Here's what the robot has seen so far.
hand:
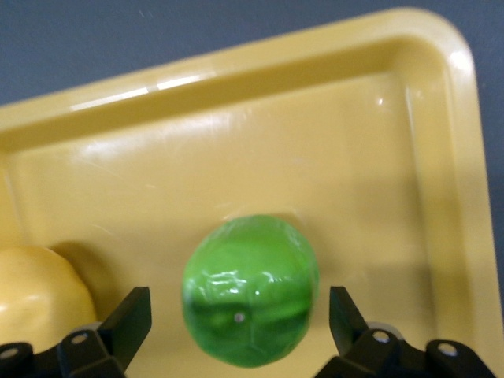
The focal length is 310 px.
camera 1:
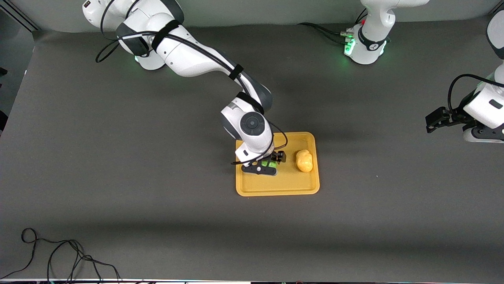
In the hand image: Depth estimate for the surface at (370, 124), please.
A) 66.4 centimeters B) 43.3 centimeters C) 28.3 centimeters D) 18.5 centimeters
D)
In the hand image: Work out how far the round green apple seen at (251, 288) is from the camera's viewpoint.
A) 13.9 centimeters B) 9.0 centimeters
A)
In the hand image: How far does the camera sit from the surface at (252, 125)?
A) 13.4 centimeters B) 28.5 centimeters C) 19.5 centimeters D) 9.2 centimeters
C)
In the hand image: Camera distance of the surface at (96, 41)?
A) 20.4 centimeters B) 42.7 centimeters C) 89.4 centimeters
A)
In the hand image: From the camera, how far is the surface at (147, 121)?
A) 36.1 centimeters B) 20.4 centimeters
B)
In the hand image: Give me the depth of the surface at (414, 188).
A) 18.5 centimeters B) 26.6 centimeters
A)
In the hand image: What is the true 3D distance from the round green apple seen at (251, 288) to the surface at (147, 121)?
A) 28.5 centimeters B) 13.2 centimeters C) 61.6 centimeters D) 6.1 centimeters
B)
